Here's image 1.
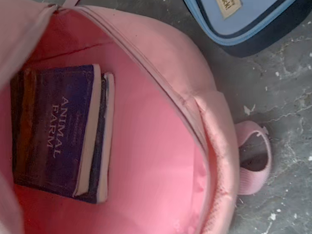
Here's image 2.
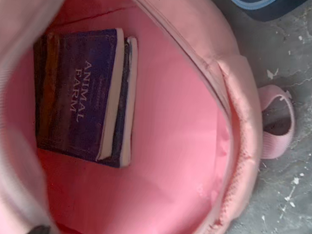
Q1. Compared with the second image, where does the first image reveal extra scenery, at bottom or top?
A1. Top

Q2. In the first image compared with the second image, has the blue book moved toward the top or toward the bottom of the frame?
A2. Toward the bottom

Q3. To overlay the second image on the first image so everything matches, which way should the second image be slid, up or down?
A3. Down

